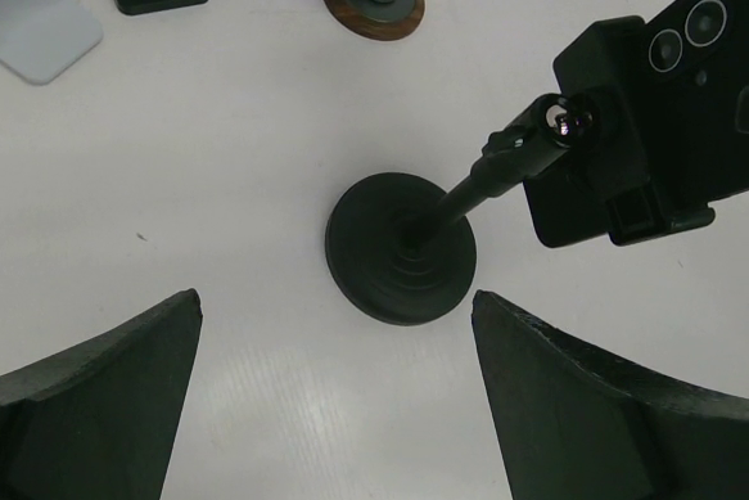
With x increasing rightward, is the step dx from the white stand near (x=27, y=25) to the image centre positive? yes
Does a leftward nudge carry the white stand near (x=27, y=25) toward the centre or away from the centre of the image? away from the centre
